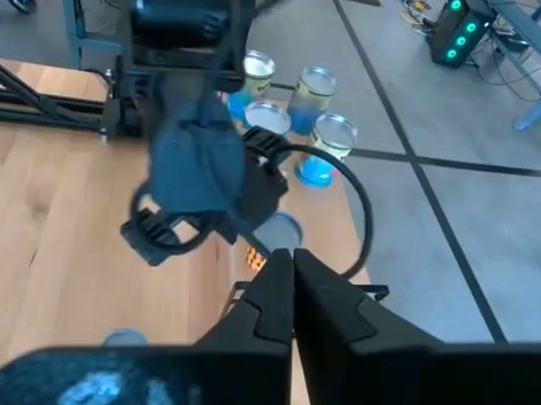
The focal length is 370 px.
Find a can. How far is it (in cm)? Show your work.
Pixel: (315, 91)
Edges: (293, 131), (325, 68)
Size in pixels = √((325 − 293)² + (131 − 68)²) = 71 px
Real size ≈ 12.0 cm
Distance from the camera = focal length × real size ÷ size in pixels = 370 × 12.0 ÷ 71 = 62.5 cm
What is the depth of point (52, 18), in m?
2.28
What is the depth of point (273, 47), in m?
2.80
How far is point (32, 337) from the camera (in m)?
0.51
